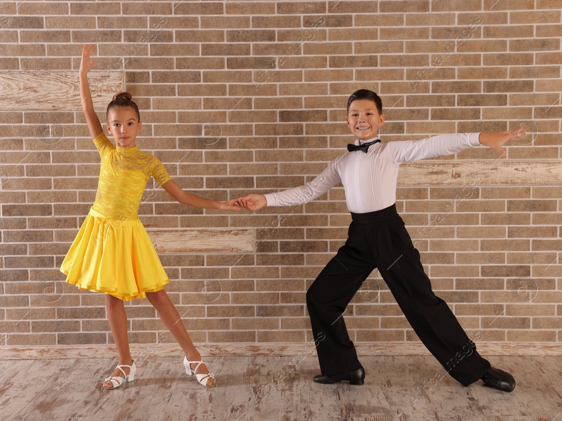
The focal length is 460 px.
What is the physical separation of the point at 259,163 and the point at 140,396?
166cm

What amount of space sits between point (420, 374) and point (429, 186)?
4.14 ft

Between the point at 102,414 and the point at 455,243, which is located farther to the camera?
the point at 455,243

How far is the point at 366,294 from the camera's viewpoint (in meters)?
3.29

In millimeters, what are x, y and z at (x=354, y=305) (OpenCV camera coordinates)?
(529, 679, 3298)

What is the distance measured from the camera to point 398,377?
294cm

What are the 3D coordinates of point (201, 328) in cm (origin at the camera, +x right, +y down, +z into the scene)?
(-58, 85, 335)

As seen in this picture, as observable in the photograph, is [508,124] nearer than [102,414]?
No

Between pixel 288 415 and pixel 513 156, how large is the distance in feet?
7.44

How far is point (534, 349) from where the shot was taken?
3248 millimetres

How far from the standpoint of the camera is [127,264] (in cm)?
273

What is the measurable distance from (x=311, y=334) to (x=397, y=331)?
624mm

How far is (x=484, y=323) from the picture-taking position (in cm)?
327

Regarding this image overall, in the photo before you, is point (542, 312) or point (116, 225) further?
point (542, 312)

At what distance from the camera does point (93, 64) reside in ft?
9.84

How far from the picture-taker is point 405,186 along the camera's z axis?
3.22m

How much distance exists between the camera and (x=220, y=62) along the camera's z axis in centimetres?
319

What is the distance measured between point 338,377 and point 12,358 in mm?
2341

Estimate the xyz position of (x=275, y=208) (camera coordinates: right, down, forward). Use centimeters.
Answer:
(-4, -2, 328)

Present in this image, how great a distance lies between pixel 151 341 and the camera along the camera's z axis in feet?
11.0

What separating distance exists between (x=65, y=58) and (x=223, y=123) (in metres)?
1.18
